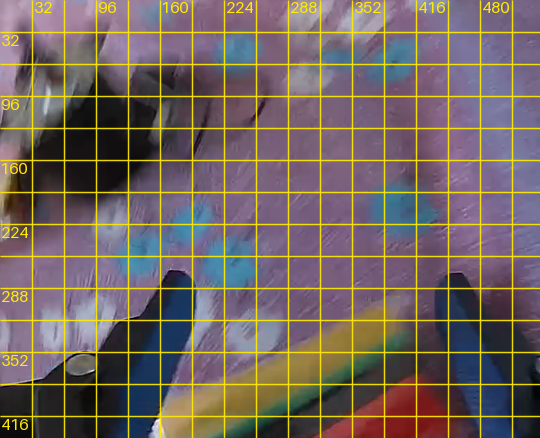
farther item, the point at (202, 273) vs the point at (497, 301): The point at (202, 273).
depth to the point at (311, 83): 186 mm.
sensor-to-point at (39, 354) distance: 166 mm.
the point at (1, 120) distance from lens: 169 mm.
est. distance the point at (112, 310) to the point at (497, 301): 141 mm.
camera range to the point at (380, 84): 173 mm.
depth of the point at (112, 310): 165 mm.
